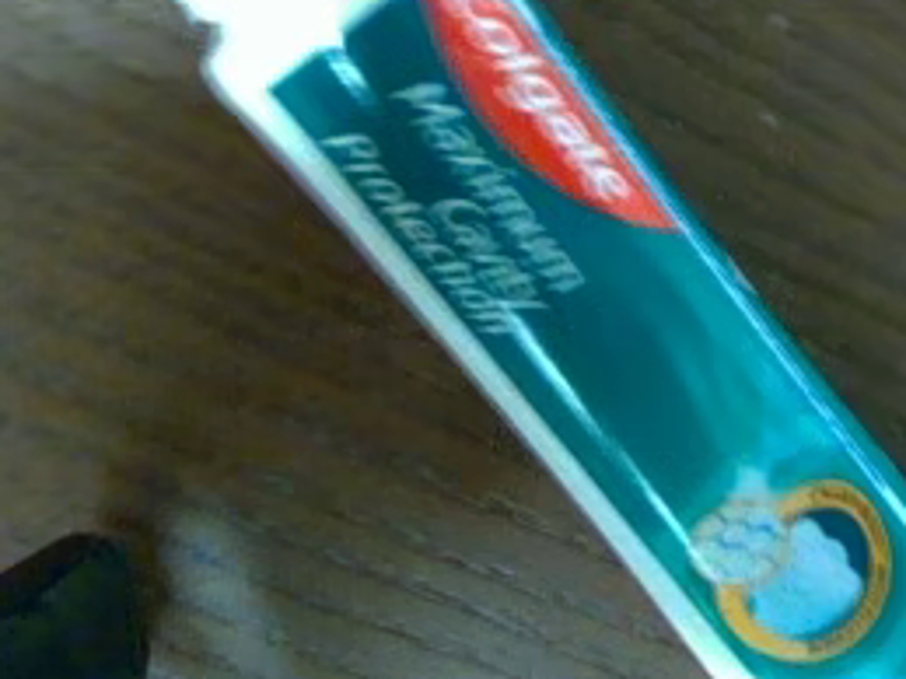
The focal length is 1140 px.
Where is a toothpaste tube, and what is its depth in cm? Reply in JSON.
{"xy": [400, 75], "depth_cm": 7.6}
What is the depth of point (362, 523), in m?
0.10
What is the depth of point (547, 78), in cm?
7.8
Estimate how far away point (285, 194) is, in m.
0.10
